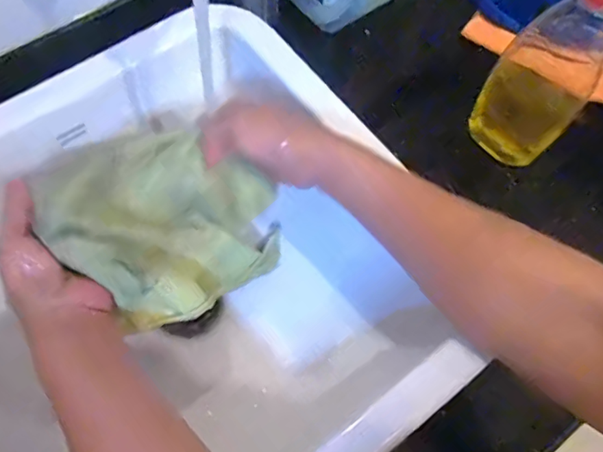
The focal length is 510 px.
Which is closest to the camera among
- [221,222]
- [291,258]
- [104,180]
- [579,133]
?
[104,180]

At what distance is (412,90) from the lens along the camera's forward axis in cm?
69.9

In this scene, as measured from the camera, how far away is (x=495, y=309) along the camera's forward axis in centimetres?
34.4

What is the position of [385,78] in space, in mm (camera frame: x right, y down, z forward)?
(113, -200, 700)

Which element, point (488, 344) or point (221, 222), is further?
point (221, 222)

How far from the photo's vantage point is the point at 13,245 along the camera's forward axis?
337mm

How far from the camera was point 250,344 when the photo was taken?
0.45 metres

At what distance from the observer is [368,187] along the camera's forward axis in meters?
0.37

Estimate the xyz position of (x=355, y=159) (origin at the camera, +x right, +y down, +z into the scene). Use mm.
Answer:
(39, -48, 373)

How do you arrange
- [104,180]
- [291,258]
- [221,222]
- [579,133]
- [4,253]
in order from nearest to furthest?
[4,253] → [104,180] → [221,222] → [291,258] → [579,133]

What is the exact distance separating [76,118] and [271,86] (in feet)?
0.58

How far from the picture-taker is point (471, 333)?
355mm

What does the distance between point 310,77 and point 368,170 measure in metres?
0.12

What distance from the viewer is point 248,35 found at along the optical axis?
462 mm

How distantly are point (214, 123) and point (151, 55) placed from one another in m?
0.13

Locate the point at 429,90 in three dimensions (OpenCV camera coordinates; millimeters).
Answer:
(171, -181, 694)

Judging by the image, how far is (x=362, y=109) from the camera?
0.70m

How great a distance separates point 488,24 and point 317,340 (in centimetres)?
46.3

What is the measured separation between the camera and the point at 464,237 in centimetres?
35.0

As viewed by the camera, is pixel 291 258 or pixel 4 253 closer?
pixel 4 253

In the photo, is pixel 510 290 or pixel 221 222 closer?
pixel 510 290

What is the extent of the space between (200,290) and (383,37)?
445mm

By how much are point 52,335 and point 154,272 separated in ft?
0.28
